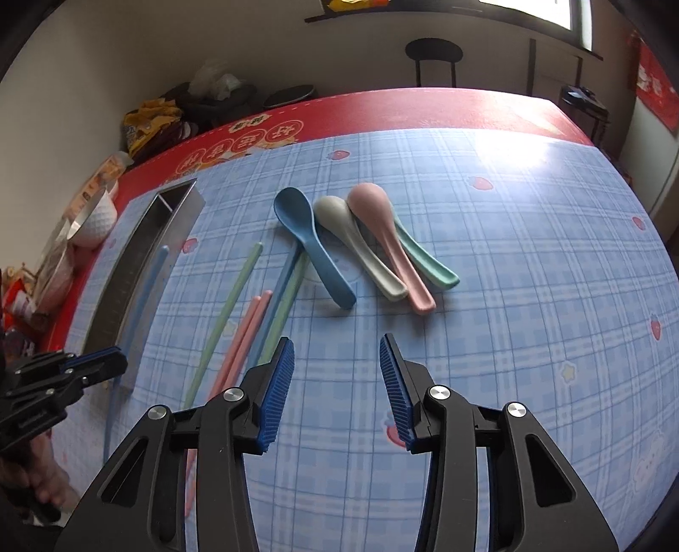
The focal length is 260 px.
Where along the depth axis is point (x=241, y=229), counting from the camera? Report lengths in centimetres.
28.0 centimetres
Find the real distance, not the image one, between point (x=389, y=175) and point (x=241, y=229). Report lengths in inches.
7.0 inches
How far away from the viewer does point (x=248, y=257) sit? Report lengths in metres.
0.252 metres
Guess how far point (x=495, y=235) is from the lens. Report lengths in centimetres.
20.4 centimetres
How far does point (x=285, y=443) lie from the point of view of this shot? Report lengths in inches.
6.2 inches
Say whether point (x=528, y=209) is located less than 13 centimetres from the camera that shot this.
no
